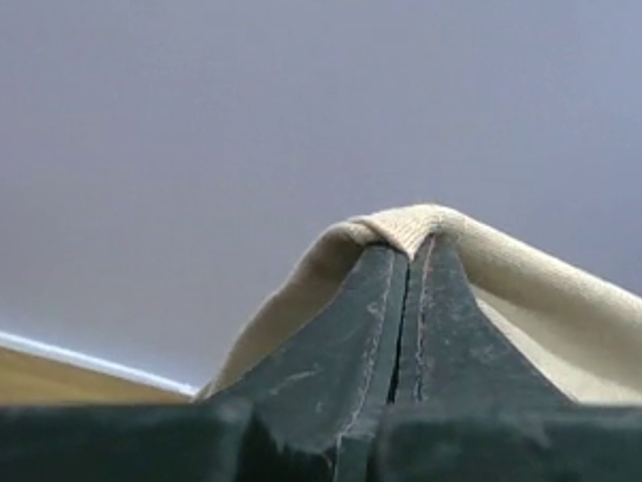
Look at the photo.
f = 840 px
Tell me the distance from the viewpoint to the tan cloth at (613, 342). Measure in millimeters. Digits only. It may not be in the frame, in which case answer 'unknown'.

198

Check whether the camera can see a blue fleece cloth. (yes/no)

no

